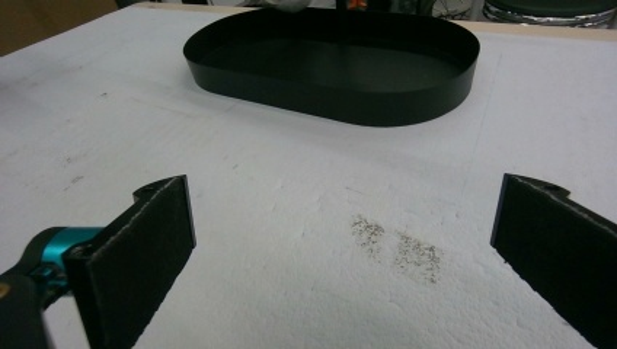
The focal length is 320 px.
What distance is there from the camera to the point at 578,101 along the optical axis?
23.4 cm

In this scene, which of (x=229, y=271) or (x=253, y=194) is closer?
(x=229, y=271)

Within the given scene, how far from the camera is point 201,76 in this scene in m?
0.31

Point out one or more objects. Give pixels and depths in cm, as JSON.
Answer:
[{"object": "tray", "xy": [406, 102], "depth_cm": 22.5}]

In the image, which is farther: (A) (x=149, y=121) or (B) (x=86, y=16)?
(B) (x=86, y=16)

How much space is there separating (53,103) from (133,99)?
100 millimetres

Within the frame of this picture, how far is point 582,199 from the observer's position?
172mm

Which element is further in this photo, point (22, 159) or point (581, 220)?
point (22, 159)

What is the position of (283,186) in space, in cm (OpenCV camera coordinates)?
(-1.6, 0.8, 20.9)

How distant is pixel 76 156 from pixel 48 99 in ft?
0.48

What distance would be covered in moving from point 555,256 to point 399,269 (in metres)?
0.09

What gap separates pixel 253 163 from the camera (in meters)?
0.23

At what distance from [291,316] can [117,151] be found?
8.22 inches

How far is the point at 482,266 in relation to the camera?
0.15 m

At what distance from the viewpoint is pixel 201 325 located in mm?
150

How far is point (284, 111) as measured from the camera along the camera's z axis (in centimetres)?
27.4

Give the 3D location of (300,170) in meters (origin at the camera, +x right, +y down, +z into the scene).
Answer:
(-0.005, -0.002, 0.217)

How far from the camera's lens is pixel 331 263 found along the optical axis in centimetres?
16.4
